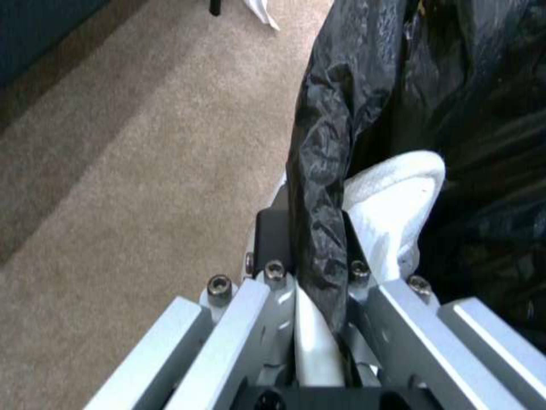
How far is pixel (x=132, y=309) from me, looking through this camera? (in centimeters) No need to be exact. Answer in JSON. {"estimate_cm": 38}
Is the distance from the camera to the black bag near (x=324, y=170) smaller than the distance from the camera to pixel (x=183, y=164)? Answer in JSON. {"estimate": true}
Would pixel (x=36, y=278) be farther from the viewpoint than pixel (x=92, y=121)? Answer in JSON. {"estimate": false}
Depth reading at pixel (x=335, y=335)? (in centimeters) No need to be exact. Answer in JSON. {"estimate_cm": 9}
distance camera pixel (x=231, y=207)
(in centimeters) No need to be exact. Answer in JSON. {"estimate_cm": 48}
Quick one: depth of pixel (x=56, y=301)? (in centimeters) No need to be exact. Answer in JSON. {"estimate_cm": 36}
I'd like to know the distance between the black bag near (x=324, y=170) and pixel (x=335, y=335). (in centimeters) No need to be exact. Answer in JSON. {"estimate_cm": 4}
What's the straight distance from pixel (x=56, y=301) over to pixel (x=92, y=121)? (in centimeters) No need to be exact. Answer in JSON. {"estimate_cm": 22}
